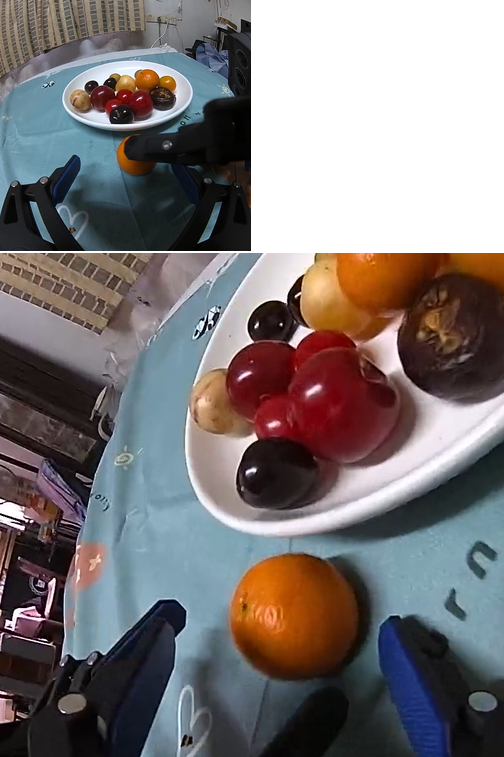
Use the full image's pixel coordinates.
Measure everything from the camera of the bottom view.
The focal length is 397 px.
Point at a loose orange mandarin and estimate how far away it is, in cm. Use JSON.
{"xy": [295, 613], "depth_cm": 11.8}
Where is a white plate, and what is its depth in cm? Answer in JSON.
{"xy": [434, 436], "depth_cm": 12.2}
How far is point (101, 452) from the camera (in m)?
1.68
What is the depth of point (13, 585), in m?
3.56
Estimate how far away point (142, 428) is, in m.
0.46
